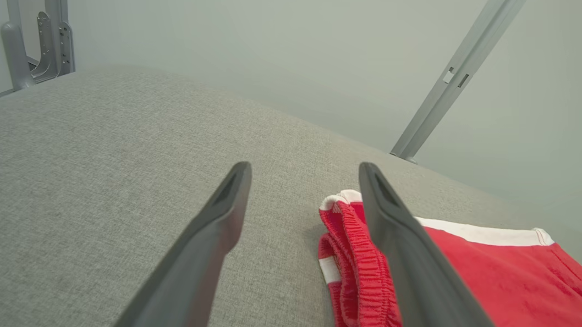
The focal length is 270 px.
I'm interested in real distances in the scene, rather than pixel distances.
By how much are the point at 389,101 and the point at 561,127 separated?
0.431 m

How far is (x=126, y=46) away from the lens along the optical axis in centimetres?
65.8

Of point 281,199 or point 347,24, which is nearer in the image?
point 281,199

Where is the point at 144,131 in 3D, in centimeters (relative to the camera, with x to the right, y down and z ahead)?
(-14.3, -3.2, 26.6)

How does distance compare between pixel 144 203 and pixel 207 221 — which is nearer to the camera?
pixel 207 221

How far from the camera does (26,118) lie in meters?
0.231

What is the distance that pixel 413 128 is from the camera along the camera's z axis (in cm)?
68.9

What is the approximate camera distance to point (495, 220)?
36.0 cm

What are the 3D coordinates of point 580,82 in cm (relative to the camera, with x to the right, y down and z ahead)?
(65.3, -18.2, 55.7)

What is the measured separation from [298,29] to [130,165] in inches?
19.33

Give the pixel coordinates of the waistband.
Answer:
(352,253)

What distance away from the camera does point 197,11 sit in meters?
0.589

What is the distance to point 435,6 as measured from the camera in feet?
1.724

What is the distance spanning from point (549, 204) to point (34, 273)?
3.604ft

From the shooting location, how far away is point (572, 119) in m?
0.607

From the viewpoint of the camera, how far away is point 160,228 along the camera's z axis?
19.3cm

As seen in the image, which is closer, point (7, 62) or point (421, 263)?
point (421, 263)

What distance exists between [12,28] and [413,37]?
33.41 inches
